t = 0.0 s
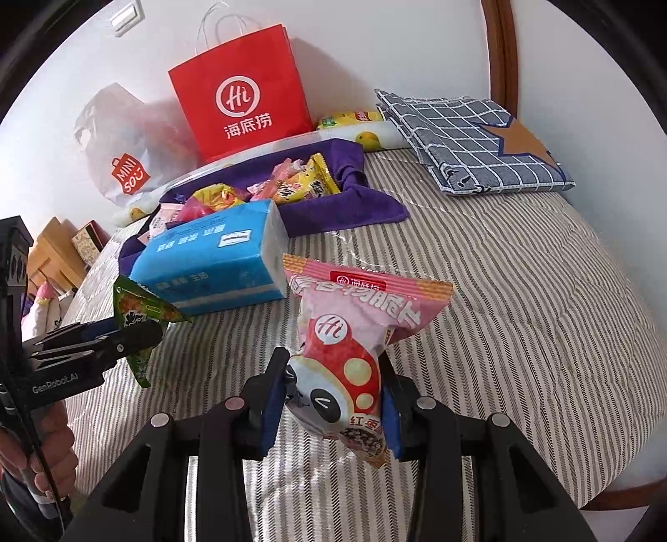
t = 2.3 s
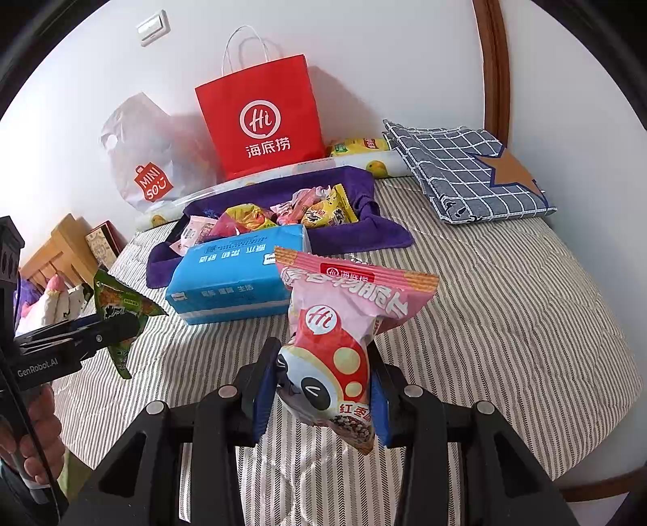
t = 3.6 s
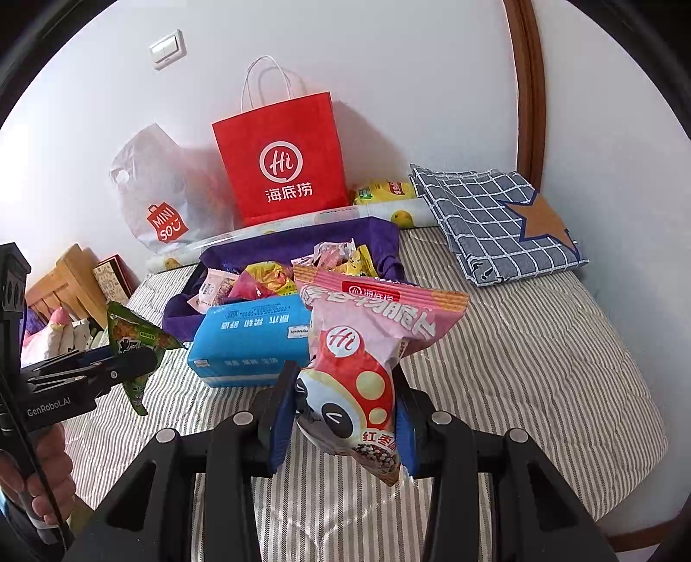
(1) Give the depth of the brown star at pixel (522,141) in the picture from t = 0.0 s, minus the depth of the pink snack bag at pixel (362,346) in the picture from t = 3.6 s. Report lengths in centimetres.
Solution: 19.8 centimetres
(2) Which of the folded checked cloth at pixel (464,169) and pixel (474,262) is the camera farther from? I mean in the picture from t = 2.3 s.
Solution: The folded checked cloth at pixel (464,169)
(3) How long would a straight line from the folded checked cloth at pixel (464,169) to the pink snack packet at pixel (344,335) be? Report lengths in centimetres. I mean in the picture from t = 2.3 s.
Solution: 43.5 centimetres
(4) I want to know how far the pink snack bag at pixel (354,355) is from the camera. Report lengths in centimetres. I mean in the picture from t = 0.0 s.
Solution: 8.7 centimetres
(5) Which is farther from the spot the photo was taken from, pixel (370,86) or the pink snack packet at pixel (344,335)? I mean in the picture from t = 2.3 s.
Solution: Pixel (370,86)
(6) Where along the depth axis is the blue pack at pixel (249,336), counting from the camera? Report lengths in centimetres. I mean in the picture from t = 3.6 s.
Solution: 25.2 centimetres
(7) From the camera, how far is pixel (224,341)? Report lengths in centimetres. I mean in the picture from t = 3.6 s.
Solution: 25.1 centimetres
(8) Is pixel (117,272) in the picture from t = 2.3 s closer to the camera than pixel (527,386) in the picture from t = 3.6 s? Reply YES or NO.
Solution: NO
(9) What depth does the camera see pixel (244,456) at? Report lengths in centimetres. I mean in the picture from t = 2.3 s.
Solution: 15.8 centimetres
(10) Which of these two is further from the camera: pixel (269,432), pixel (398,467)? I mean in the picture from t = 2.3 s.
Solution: Pixel (269,432)
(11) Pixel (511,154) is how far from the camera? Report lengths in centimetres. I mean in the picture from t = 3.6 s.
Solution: 49.5 centimetres
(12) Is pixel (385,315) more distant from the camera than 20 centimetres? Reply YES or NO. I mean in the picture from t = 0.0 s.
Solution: NO
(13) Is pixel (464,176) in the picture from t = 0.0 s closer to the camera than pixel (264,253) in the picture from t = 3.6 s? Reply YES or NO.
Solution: YES
